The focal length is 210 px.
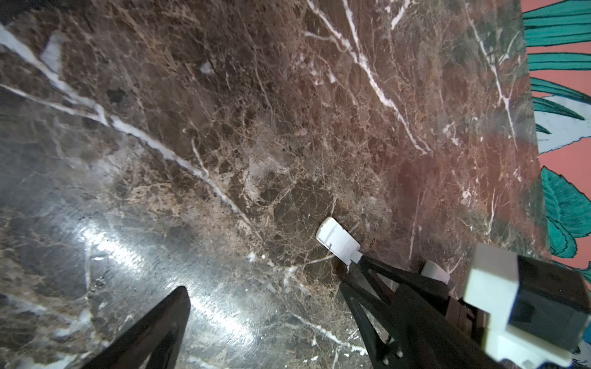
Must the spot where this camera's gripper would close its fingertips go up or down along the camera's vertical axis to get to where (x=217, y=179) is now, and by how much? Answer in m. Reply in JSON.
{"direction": "up", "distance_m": 0.050}

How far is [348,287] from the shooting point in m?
0.199

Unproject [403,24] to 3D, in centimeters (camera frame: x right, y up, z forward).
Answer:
(12.0, 15.0, 21.6)

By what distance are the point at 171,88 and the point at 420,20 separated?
0.262m

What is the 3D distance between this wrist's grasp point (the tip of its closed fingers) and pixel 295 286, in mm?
116

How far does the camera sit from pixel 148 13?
124mm

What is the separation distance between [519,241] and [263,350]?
0.586 metres

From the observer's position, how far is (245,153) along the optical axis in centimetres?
16.2

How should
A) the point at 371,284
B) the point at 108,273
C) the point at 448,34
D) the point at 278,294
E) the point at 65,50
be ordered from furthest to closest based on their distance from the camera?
the point at 448,34, the point at 371,284, the point at 278,294, the point at 108,273, the point at 65,50

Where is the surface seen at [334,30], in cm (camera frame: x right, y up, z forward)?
(4.0, 12.1, 18.2)

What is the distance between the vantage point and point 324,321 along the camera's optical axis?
0.224 meters

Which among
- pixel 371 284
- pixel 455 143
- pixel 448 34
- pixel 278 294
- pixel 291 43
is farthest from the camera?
pixel 455 143

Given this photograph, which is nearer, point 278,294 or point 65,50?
point 65,50

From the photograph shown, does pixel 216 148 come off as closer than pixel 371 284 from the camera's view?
Yes

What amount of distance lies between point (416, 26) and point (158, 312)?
311 millimetres

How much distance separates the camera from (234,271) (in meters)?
0.171

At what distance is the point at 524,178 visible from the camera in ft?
1.368

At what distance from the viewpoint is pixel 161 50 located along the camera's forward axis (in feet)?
0.426

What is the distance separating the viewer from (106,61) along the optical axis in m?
0.119

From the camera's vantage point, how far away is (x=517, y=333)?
0.119 m

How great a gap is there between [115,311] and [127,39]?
0.528 feet

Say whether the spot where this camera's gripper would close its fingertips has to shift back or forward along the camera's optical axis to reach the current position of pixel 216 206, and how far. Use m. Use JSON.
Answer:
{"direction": "forward", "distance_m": 0.063}

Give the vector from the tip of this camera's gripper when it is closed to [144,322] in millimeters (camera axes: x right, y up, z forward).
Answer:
(-49, 5, -23)

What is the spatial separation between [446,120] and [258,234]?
0.277m

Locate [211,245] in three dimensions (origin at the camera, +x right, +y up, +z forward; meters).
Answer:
(-0.060, -0.048, 0.160)

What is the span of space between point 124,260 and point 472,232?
46.7 cm
